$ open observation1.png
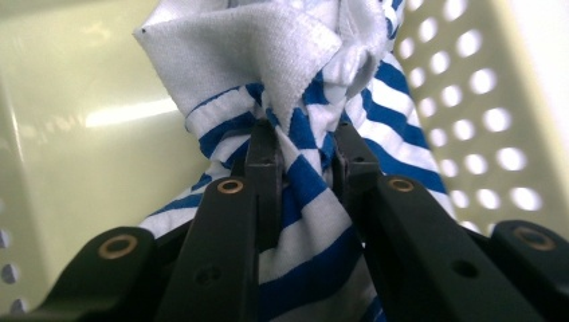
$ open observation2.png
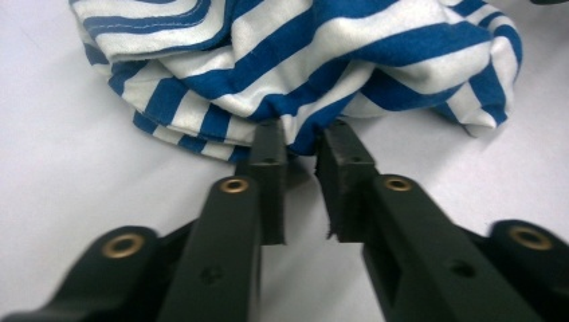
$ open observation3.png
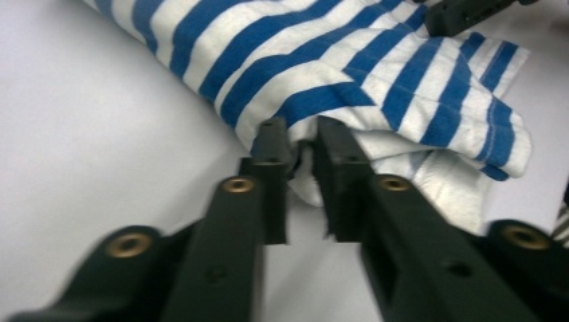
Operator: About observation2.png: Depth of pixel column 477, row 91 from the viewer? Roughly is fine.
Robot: 114 millimeters from the camera.
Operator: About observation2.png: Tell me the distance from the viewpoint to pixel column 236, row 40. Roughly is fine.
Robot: I'd say 94 millimeters.
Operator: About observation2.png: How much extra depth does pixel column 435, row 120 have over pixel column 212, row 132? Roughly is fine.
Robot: Roughly 31 millimeters farther from the camera.
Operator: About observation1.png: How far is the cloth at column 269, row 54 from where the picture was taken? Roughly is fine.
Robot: The cloth at column 269, row 54 sits about 84 millimeters away.
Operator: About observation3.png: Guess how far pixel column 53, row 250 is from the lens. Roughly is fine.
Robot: Close to 99 millimeters.
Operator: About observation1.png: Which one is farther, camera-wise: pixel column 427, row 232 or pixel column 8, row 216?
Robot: The more distant is pixel column 8, row 216.
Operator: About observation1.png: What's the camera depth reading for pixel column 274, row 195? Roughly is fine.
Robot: About 84 millimeters.
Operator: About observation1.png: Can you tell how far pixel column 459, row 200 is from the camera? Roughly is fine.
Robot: Close to 134 millimeters.
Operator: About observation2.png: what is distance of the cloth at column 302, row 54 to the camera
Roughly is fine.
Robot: 95 millimeters or so.
